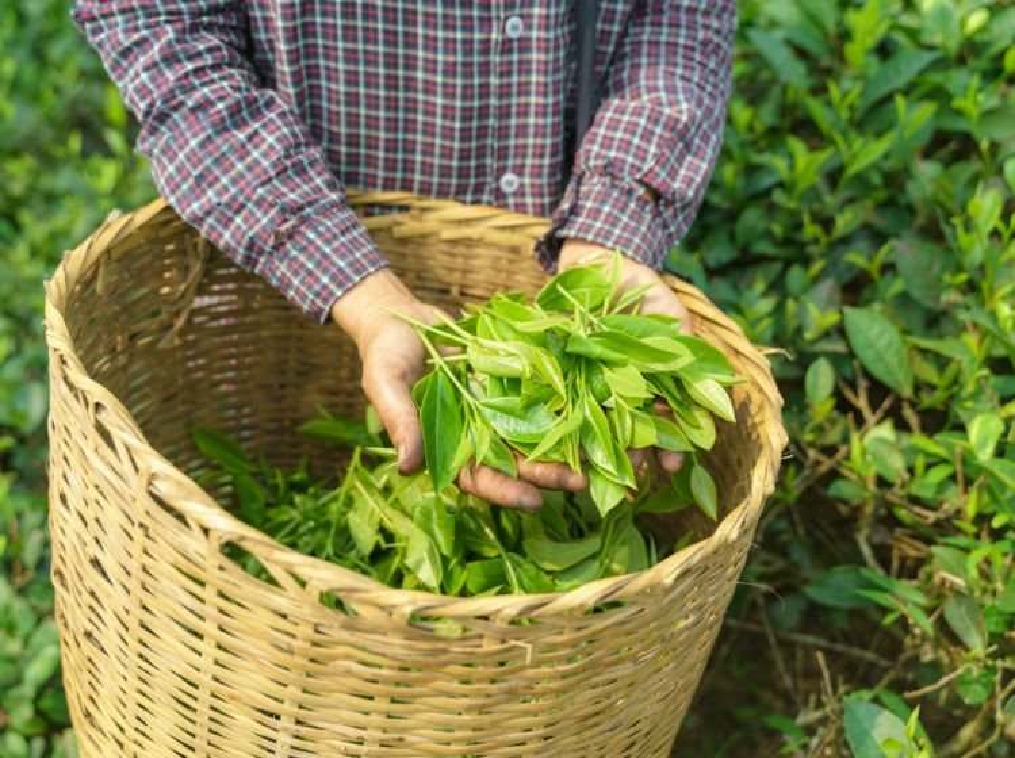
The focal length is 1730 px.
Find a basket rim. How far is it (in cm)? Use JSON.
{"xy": [352, 581], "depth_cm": 117.5}
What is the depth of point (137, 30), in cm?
152.3
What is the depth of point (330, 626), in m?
1.19
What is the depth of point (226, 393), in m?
1.71
